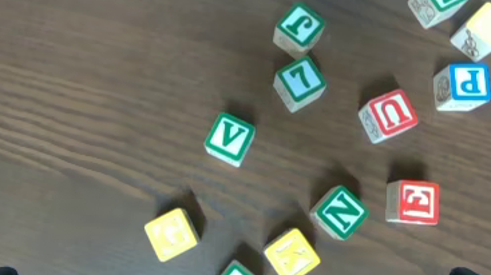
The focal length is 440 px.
From this photo, how wide is the yellow cube at pixel (292, 255)? A rough figure will do. Reply in plain English.
The yellow cube at pixel (292, 255) is approximately 3cm in width.
Estimate depth: the yellow cube at pixel (292, 255). A rough figure will do. Reply in plain English.
In camera coordinates, the yellow cube at pixel (292, 255) has a depth of 32cm.
